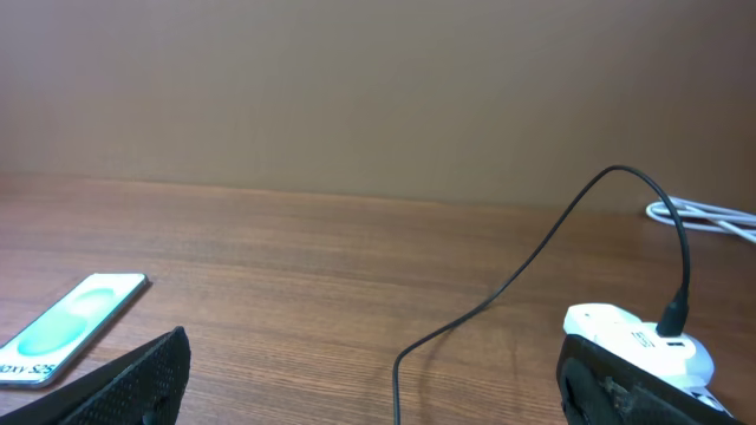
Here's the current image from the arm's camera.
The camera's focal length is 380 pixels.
How far past the fingertips, in the pointing direction, is the phone? Tell me briefly. Approximately 6.9 in.
For the next grasp on the phone, shift left or shift right? Tell me briefly. Left, I think.
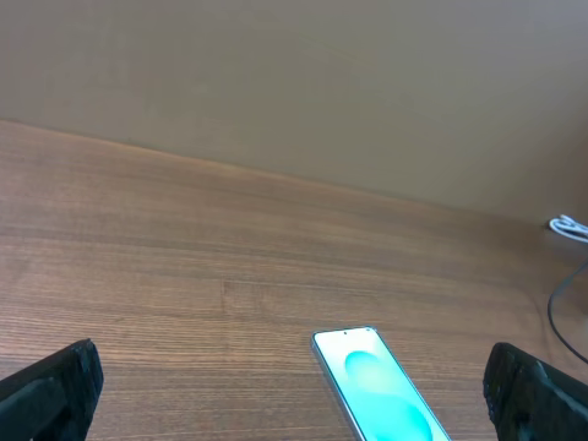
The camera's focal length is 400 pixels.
How far past the fingertips, in the pointing direction, is the phone? Tell me briefly. Approximately 5.4 in.
For the next grasp on the phone, shift left or shift right? Tell me briefly. Right, I think.
